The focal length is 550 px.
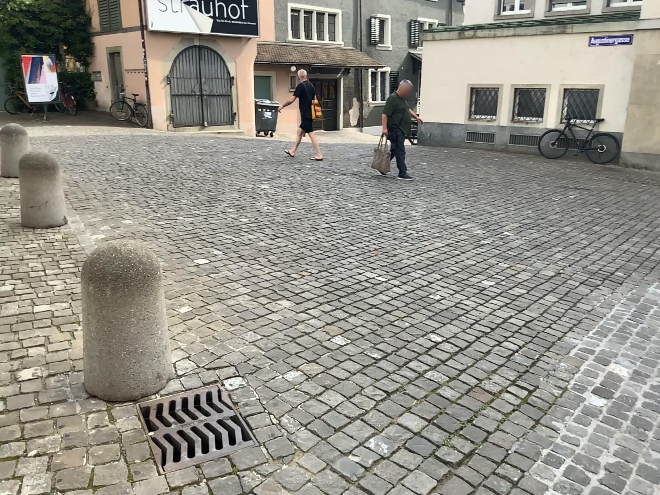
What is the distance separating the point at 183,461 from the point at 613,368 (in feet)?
7.94

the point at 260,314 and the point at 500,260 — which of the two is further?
the point at 500,260

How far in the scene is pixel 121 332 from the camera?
2396 millimetres

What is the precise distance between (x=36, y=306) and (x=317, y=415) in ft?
6.52

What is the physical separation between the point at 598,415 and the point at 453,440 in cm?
83

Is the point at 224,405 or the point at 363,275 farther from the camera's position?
the point at 363,275

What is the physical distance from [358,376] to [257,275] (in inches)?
61.3

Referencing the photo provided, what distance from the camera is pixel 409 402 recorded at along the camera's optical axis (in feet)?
8.48

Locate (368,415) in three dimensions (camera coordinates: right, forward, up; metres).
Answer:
(0.20, 2.45, -0.75)

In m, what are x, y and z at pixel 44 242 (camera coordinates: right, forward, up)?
(-2.37, 4.65, 0.05)

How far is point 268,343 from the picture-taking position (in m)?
3.06

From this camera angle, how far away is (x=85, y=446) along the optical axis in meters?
2.14

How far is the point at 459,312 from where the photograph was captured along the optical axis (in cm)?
373

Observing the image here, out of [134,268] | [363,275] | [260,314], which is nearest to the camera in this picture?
[134,268]

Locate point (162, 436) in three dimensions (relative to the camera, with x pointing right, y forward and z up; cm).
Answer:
(-67, 226, -77)

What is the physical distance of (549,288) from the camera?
433 centimetres

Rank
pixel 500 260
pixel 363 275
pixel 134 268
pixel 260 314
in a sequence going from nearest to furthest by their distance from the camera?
pixel 134 268, pixel 260 314, pixel 363 275, pixel 500 260

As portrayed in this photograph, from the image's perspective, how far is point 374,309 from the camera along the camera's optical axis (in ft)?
12.0

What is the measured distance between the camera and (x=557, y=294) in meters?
4.23

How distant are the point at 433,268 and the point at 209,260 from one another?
1854mm

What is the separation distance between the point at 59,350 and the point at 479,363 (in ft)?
7.34

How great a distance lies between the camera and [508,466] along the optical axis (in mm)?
2205
